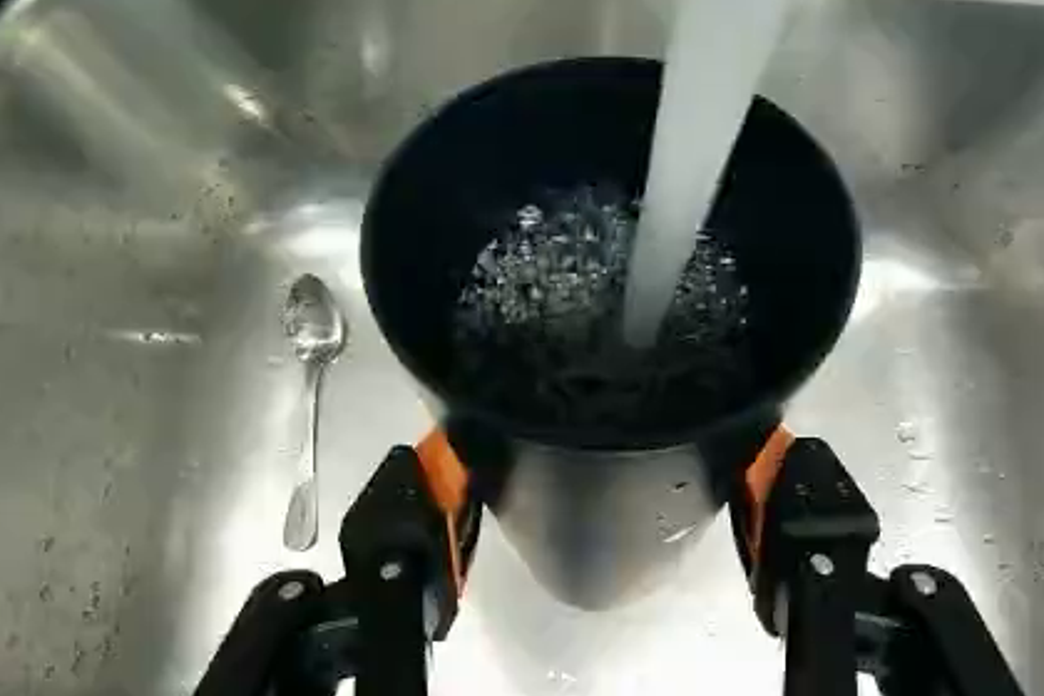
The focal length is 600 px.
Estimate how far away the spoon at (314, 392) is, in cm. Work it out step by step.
True span ≈ 16.9 cm
Edges: (314, 274), (314, 540)
Apparent span = 540 − 274 = 266 px
Depth = focal length × true span / apparent span = 600 × 16.9 / 266 = 38.1 cm
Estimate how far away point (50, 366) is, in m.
0.260
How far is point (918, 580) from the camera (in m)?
0.119
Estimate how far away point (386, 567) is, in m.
0.121
